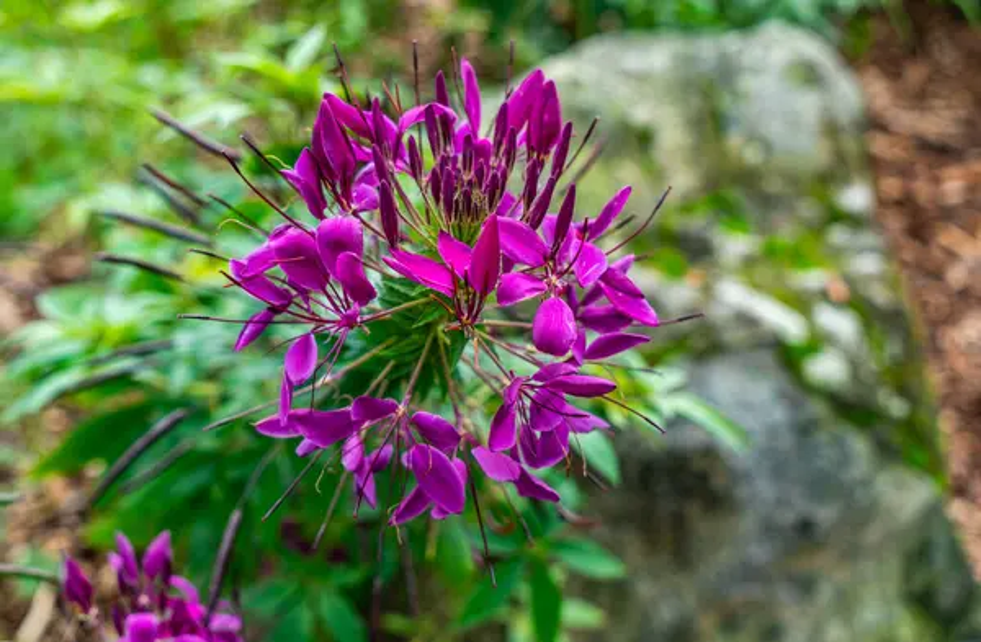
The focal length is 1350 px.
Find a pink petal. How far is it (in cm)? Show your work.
Position in the image: (486, 258)
Edge pixels: (483, 294), (492, 214)
Span in the image = sqrt((492 - 483)^2 + (294 - 214)^2) = 81 px
Real span: about 2.2 cm
Depth = focal length * real span / span in the image = 1350 * 2.2 / 81 = 36.7 cm
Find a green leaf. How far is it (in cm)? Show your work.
Position in the image: (98, 438)
Edge pixels: (33, 474), (154, 407)
Span in the image = sqrt((154 - 33)^2 + (474 - 407)^2) = 138 px
Real span: about 5.7 cm
Depth = focal length * real span / span in the image = 1350 * 5.7 / 138 = 55.8 cm
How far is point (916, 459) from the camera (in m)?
0.73
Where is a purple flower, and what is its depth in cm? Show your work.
Position in the image: (471, 280)
Edge pixels: (417, 515), (466, 64)
Span in the image = sqrt((466 - 417)^2 + (515 - 64)^2) = 454 px
Real span: about 13.5 cm
Depth = focal length * real span / span in the image = 1350 * 13.5 / 454 = 40.1 cm
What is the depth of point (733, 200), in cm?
78.0
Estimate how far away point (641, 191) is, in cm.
75.1
